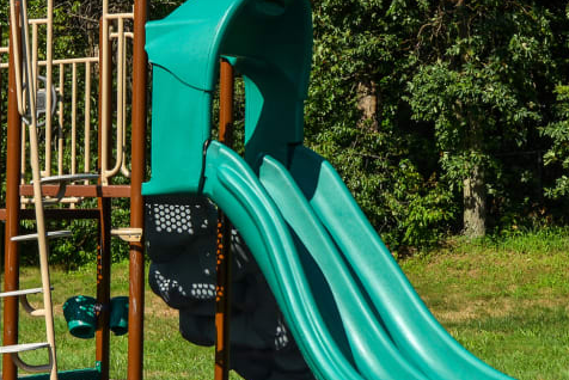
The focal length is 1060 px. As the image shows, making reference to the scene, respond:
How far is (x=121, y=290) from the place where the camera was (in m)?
18.0

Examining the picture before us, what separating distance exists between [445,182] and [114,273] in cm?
635

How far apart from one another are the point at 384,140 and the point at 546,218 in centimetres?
336

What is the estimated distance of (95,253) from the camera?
68.8 ft

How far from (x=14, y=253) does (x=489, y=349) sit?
742 cm

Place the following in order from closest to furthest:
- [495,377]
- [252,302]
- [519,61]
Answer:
[495,377] → [252,302] → [519,61]

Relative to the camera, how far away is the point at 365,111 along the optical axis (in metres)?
20.0

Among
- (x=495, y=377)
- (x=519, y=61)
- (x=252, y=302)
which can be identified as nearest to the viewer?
(x=495, y=377)

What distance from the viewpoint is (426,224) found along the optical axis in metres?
18.9

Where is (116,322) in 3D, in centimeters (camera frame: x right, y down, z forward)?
(-98, 77, 611)

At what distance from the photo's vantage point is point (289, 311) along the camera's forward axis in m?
5.12

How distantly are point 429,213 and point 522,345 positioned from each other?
6938mm

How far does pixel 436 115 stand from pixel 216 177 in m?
12.9

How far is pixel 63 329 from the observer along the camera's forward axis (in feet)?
43.9

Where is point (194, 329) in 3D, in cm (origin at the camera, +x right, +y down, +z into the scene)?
(-58, 89, 672)

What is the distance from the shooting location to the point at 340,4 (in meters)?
17.9

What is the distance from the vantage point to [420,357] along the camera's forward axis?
18.0 feet

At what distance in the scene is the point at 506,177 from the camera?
19862mm

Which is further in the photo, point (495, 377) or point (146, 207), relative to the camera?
point (146, 207)

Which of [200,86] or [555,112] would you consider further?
[555,112]

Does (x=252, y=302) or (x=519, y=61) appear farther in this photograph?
(x=519, y=61)

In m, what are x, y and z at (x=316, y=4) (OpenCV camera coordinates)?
(0.53, -3.16, 18.24)

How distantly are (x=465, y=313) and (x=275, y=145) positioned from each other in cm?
930
